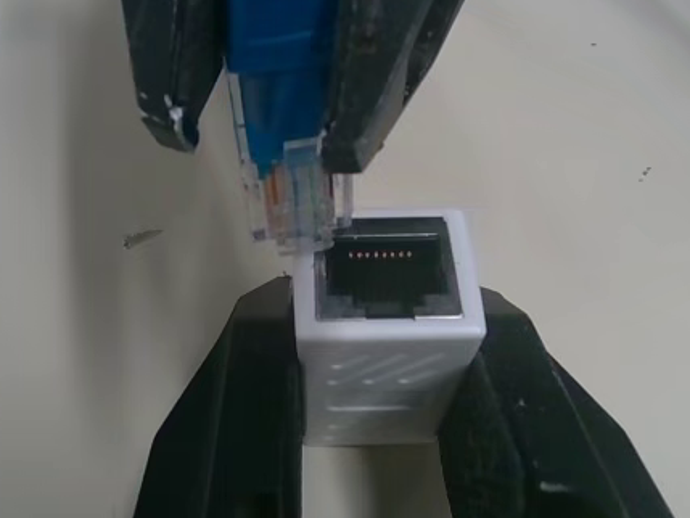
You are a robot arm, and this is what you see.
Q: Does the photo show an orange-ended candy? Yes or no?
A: No
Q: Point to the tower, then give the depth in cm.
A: Not in view
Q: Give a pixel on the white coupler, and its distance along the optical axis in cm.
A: (390, 319), 7.1 centimeters
